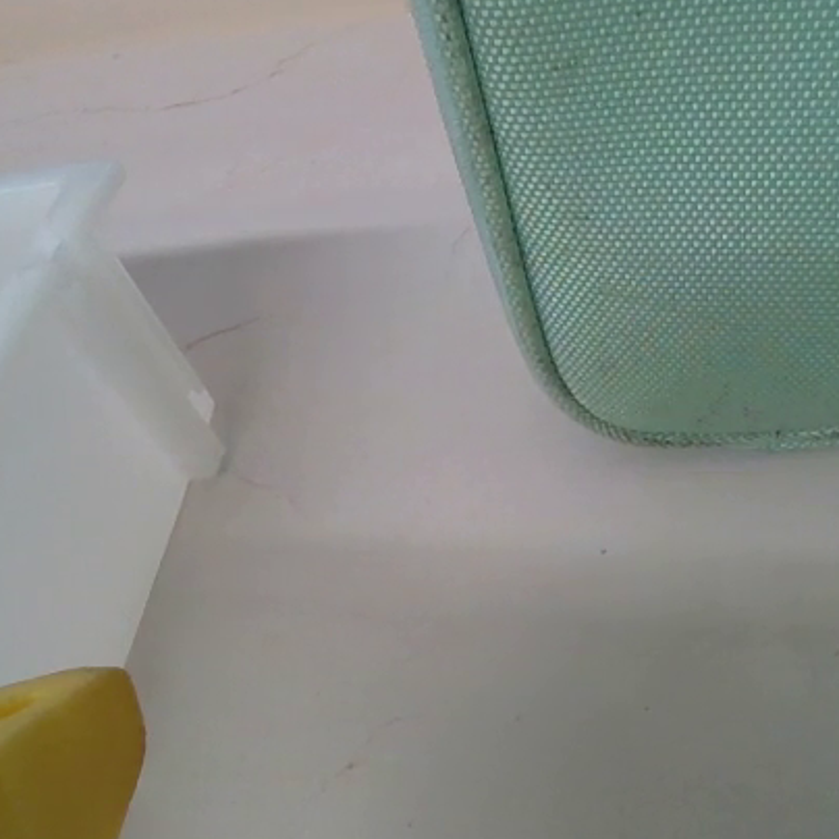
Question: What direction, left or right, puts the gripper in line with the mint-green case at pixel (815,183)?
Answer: right

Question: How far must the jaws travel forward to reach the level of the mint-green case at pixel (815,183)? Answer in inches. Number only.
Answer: 2.6

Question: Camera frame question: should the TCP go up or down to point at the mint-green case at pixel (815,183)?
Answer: up

